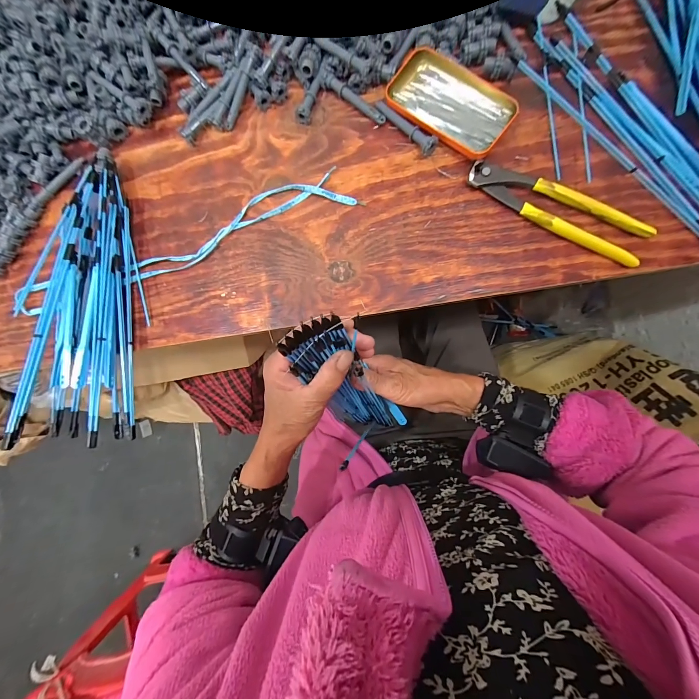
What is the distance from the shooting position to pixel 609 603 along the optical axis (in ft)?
0.54

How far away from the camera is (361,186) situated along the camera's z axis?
15.45 inches

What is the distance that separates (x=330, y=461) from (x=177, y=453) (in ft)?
3.44

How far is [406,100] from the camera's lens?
0.40m

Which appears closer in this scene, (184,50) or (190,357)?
(184,50)

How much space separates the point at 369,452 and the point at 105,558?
1558 mm

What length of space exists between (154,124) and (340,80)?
0.868 ft

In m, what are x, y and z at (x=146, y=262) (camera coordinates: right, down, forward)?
(-0.268, -0.115, 0.414)

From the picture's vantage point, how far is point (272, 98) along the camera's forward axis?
0.41 m

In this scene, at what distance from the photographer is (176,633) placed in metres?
0.25

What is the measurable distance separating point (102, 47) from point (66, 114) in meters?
0.10

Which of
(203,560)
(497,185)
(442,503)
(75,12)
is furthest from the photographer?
(75,12)

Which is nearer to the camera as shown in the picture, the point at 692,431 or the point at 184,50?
the point at 184,50

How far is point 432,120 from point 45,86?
0.50 meters

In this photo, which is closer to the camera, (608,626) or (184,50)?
(608,626)

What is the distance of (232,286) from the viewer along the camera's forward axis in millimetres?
401

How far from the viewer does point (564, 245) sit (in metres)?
0.36

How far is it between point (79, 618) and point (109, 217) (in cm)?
176.7

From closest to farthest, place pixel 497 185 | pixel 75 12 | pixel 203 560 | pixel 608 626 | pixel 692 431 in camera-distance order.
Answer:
1. pixel 608 626
2. pixel 203 560
3. pixel 497 185
4. pixel 75 12
5. pixel 692 431

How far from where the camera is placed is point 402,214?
38.2 centimetres

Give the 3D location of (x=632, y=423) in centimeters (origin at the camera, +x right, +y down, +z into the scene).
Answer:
(26.5, 6.9, 29.4)

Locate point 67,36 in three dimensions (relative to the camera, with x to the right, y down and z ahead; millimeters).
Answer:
(-362, -402, 404)

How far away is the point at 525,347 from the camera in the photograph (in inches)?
38.83
